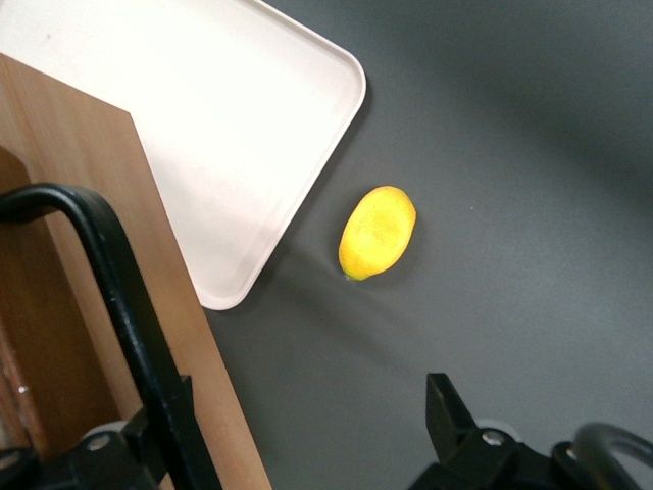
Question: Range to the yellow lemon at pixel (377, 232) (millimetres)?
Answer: 320 millimetres

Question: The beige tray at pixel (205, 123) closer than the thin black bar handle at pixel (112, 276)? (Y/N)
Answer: N

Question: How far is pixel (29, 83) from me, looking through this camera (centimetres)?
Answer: 16.2 centimetres

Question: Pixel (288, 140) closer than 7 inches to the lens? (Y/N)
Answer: N

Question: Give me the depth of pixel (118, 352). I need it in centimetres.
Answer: 15.4 centimetres

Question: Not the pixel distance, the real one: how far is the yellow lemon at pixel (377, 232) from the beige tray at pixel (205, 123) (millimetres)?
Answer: 195 millimetres

